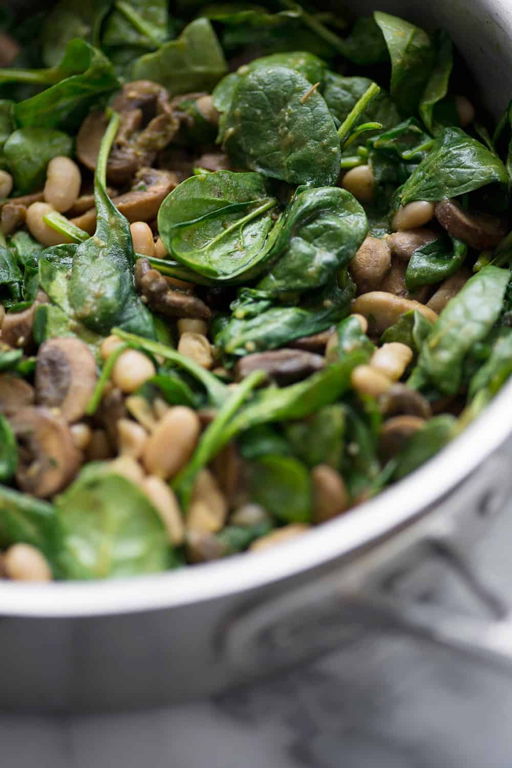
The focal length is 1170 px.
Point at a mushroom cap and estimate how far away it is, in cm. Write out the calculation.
Location: (65, 376)
Endpoints: (63, 337), (68, 422)
Apparent size = sqrt((68 - 63)^2 + (422 - 337)^2) = 85 px
Physical size ≈ 2.2 cm
Distance from the camera = focal length * physical size / apparent size = 1170 * 2.2 / 85 = 30.3 cm
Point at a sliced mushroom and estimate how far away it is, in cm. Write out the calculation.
Location: (137, 198)
Endpoints: (80, 228), (177, 177)
Apparent size = sqrt((177 - 80)^2 + (228 - 177)^2) = 110 px
Physical size ≈ 3.3 cm
Distance from the camera = focal length * physical size / apparent size = 1170 * 3.3 / 110 = 35.1 cm
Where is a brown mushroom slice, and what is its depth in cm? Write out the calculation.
Location: (280, 365)
Endpoints: (234, 367), (324, 362)
Apparent size = sqrt((324 - 234)^2 + (367 - 362)^2) = 90 px
Physical size ≈ 2.4 cm
Distance from the camera = focal length * physical size / apparent size = 1170 * 2.4 / 90 = 31.2 cm
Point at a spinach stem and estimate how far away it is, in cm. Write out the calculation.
Location: (214, 437)
Endpoints: (178, 495), (255, 371)
Apparent size = sqrt((255 - 178)^2 + (495 - 371)^2) = 146 px
Physical size ≈ 3.6 cm
Distance from the camera = focal length * physical size / apparent size = 1170 * 3.6 / 146 = 28.8 cm
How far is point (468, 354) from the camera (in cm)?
30.3
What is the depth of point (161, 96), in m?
0.378
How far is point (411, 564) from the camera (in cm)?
26.7
